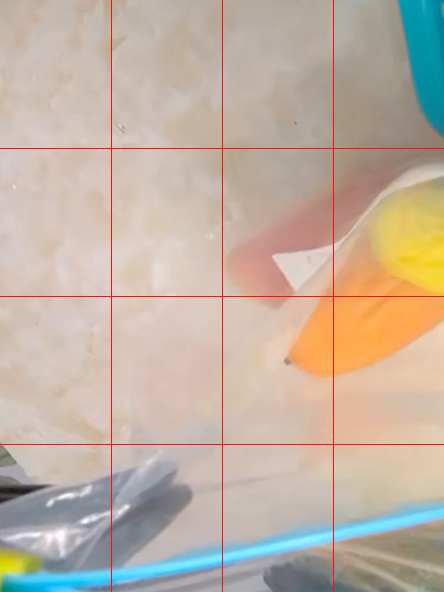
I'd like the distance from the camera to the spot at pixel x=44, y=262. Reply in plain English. The camera is 0.508 meters from the spot at pixel x=44, y=262.
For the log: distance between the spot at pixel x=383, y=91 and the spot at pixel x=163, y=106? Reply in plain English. It's about 0.141 meters.
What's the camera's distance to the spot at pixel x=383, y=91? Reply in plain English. Somewhere near 0.366 meters.
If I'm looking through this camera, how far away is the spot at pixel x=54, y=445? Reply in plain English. I'd estimate 0.588 meters.
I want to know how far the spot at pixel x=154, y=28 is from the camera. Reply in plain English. Maybe 0.405 meters.
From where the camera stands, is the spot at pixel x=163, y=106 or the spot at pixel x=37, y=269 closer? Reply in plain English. Looks like the spot at pixel x=163, y=106.
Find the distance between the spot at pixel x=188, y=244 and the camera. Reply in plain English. Looks like 0.455 meters.
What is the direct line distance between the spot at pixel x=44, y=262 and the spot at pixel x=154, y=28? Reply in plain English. approx 0.204 meters
